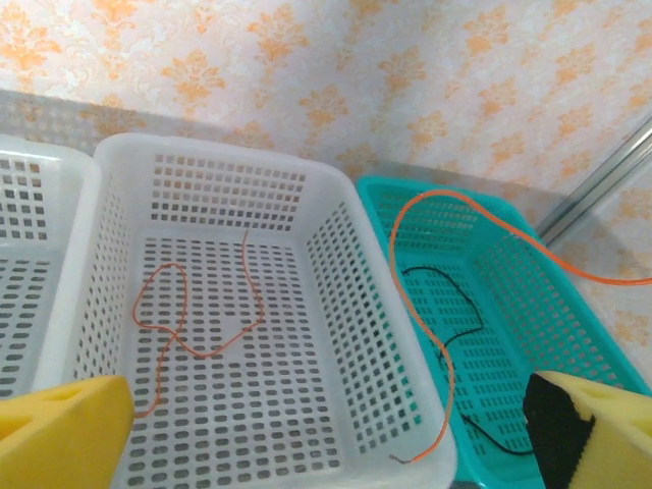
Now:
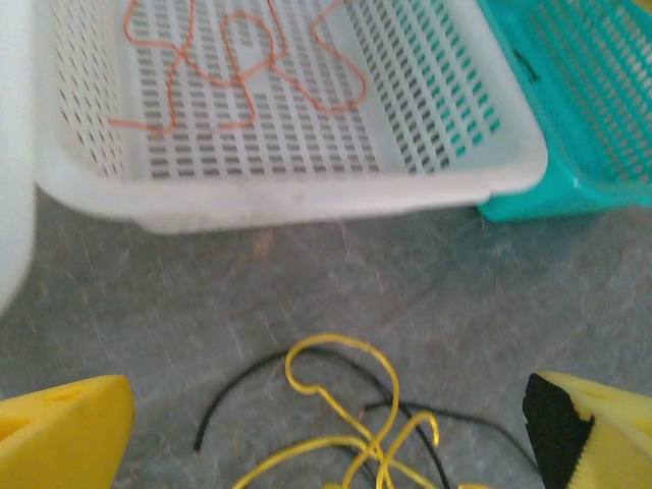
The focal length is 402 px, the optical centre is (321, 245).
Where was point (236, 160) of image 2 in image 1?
[206, 433]
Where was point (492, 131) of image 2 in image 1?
[416, 424]
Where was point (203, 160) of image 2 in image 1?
[176, 434]
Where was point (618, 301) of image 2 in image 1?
out of view
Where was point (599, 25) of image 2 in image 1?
[527, 282]
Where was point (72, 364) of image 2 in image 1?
out of view
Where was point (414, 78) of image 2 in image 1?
[361, 354]
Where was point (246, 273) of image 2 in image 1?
out of view
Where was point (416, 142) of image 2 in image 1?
[362, 411]
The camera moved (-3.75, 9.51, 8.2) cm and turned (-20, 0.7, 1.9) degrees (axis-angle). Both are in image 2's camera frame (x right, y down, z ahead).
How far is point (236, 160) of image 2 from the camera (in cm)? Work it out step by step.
Match in image 1: (206, 433)
Lens distortion: small
Without the rotation = (206, 433) rotated by (20, -0.7, -1.9) degrees = (215, 284)
Disparity in y = 284 - 160 = 124 px
Pixels from centre = 284 - 245 = 39 px
Depth = (focal length * move down - pixels from centre * move ahead) / disparity = (402 * 9.51 - 39 * 8.2) / 124 = (3823.02 - 319.8) / 124 = 3503.22 / 124 = 28.3 cm
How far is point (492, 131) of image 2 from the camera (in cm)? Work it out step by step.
Match in image 1: (416, 424)
Lens distortion: small
Without the rotation = (416, 424) rotated by (20, -0.7, -1.9) degrees = (406, 270)
Disparity in y = 270 - 131 = 139 px
Pixels from centre = 270 - 245 = 25 px
Depth = (focal length * move down - pixels from centre * move ahead) / disparity = (402 * 9.51 - 25 * 8.2) / 139 = (3823.02 - 205) / 139 = 3618.02 / 139 = 26.0 cm
